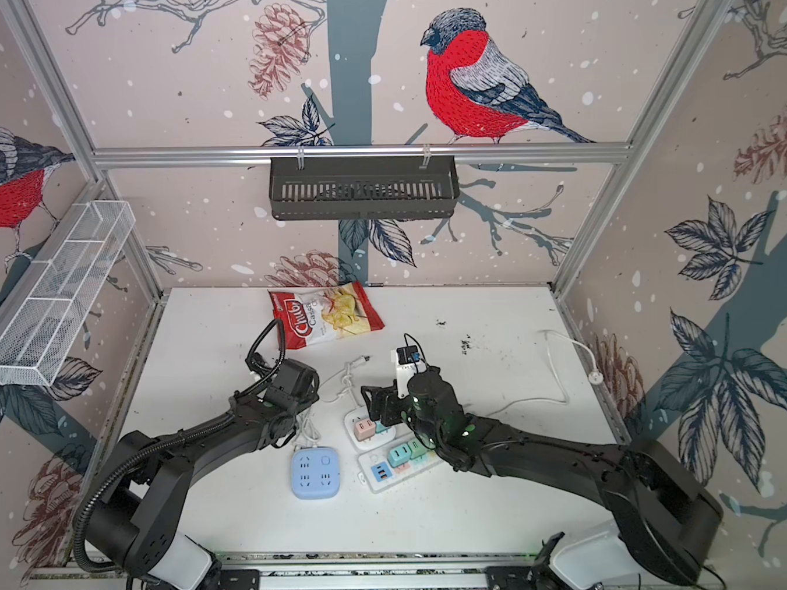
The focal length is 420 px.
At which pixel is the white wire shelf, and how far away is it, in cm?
(95, 236), 92.0 cm
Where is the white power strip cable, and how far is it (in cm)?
(595, 377), 101.7 cm
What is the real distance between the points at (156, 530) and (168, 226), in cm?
86.6
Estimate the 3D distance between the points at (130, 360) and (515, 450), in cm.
98.2
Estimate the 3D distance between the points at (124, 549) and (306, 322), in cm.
71.7
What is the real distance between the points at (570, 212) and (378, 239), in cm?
49.0
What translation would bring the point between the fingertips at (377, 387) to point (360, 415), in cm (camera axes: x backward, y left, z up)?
-7.7, 2.9, -7.5
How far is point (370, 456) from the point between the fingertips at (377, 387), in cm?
14.9
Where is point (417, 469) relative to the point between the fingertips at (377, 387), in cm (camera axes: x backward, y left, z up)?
0.0, -8.2, -16.9
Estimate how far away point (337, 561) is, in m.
0.803
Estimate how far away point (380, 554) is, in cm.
80.8
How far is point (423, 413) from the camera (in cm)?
67.2
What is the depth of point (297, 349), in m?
1.082
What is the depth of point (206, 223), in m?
1.110
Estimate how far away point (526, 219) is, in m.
1.110
